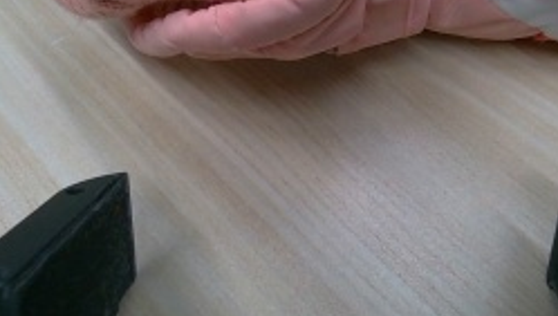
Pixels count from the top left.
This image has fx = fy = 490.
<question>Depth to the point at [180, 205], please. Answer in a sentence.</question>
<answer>The point at [180, 205] is at a depth of 11.1 cm.</answer>
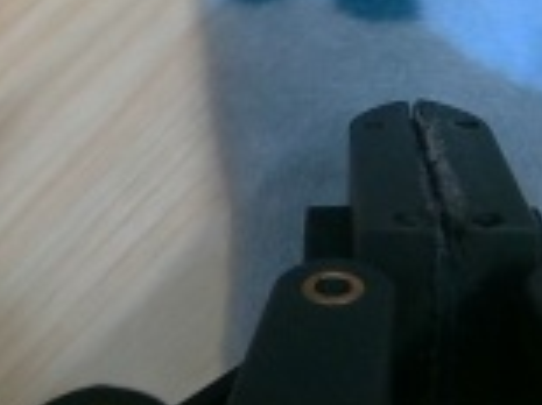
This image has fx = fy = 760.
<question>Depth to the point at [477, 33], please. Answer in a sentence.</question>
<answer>The point at [477, 33] is at a depth of 11.8 cm.</answer>
